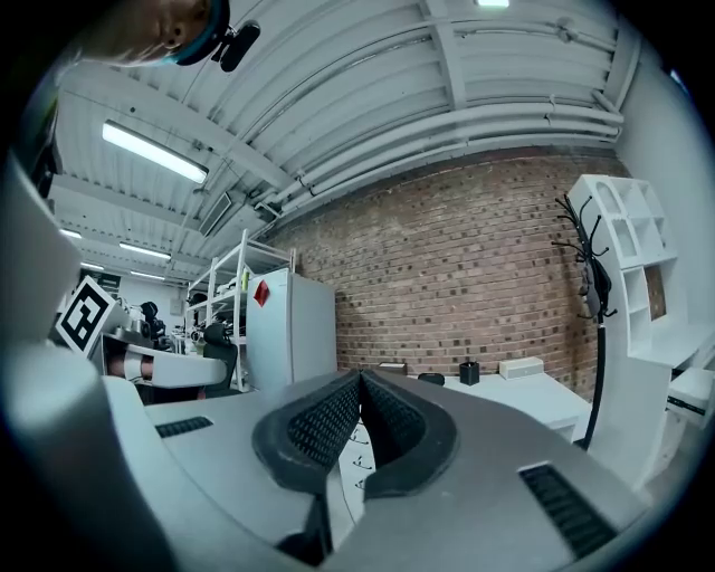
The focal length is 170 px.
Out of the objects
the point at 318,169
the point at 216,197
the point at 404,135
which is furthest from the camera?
the point at 216,197

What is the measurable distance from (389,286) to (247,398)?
1310 millimetres

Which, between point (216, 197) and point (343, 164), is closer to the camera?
point (343, 164)

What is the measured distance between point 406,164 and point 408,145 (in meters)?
0.263

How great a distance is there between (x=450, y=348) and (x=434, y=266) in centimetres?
60.4

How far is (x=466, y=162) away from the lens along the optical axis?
3.851 ft

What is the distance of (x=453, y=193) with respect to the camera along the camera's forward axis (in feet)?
3.948

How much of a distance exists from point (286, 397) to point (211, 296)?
2.346m

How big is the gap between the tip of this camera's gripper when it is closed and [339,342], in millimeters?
1449

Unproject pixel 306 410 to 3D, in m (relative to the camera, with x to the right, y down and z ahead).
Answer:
(-0.023, 0.053, 0.061)

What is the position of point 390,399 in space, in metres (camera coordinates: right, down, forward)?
(0.016, 0.061, 0.081)

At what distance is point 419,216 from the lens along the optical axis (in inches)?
51.60

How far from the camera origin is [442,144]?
3.647ft

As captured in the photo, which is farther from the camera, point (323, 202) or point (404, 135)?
point (323, 202)

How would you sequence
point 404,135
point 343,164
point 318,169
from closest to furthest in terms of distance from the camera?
point 404,135
point 318,169
point 343,164

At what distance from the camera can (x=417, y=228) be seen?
1305mm

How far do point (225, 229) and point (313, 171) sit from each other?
1.779 meters

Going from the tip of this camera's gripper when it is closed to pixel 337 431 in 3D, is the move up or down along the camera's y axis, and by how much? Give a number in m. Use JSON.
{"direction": "down", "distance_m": 0.029}

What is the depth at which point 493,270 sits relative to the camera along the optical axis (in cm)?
100.4

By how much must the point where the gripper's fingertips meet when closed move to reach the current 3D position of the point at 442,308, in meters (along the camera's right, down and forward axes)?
(0.594, 0.102, 1.023)

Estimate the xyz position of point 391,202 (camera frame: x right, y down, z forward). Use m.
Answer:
(0.285, -0.781, 1.449)

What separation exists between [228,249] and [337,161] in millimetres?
2659

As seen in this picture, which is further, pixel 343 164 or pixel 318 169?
pixel 343 164

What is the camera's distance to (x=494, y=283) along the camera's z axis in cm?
99.1

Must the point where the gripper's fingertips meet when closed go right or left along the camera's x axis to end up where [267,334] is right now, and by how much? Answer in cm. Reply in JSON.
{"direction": "left", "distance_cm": 61.6}

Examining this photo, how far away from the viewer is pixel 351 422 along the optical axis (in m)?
0.090

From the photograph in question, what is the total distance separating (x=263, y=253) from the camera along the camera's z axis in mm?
1570
